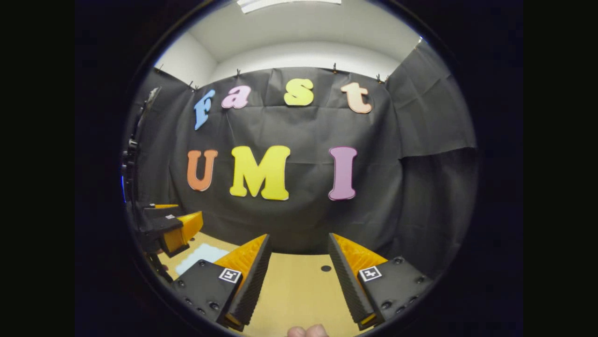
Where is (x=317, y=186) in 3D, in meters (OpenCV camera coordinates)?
(0.125, 0.025, 0.874)

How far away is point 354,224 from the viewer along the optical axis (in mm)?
888

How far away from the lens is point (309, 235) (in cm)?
90.4

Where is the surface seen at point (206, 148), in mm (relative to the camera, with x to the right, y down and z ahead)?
(-611, -267, 906)

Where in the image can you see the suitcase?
[201, 254]

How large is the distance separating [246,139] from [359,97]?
830mm

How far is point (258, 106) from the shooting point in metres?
0.886

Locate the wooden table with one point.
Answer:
(299, 285)

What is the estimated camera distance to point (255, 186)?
2.974 feet

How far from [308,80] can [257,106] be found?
421 mm

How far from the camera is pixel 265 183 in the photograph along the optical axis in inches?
35.56

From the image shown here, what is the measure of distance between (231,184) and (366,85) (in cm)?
125.4

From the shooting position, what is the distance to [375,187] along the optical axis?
0.877 metres

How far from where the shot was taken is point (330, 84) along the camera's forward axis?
867mm

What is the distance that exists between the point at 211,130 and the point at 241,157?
0.344m

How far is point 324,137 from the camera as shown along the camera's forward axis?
87.2 cm
